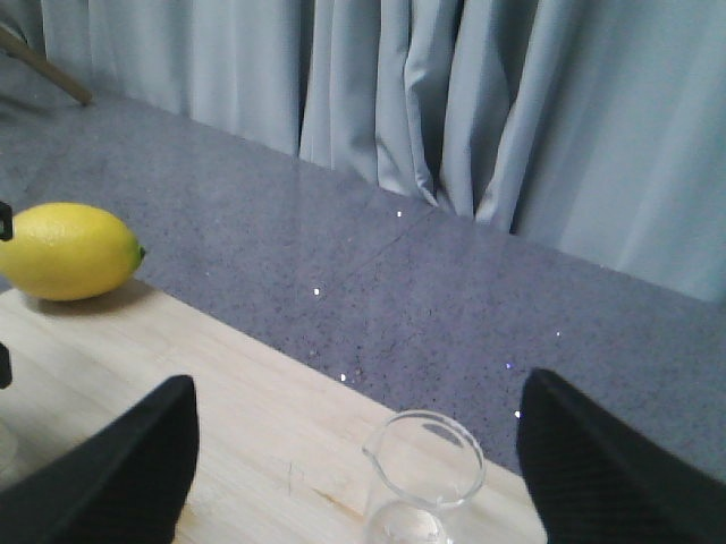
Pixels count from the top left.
Question: Looking at this photo, what's the depth of point (109,381)? Roughly is fine.
Answer: 33 centimeters

Question: Distance of point (486,90) from the lens? Roughly is fine.
Answer: 55 centimeters

Question: is point (237,127) more distant from the lens than point (289,365)
Answer: Yes

